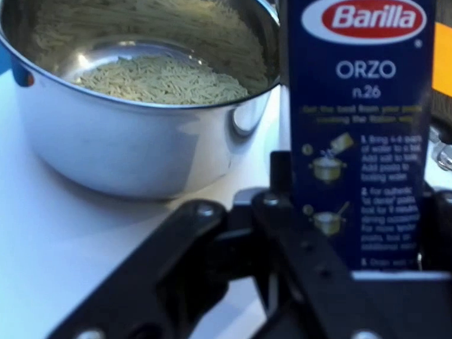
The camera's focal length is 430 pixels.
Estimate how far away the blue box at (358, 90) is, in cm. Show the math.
True size ≈ 4.0 cm
Endpoints: (289, 89), (430, 93)
Size in pixels = √((430 - 289)² + (93 - 89)²) = 141 px
Depth = focal length · true size / size in pixels = 430 · 4.0 / 141 = 12.2 cm
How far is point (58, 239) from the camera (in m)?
0.25
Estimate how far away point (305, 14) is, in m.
0.12
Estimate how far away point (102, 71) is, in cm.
33.4
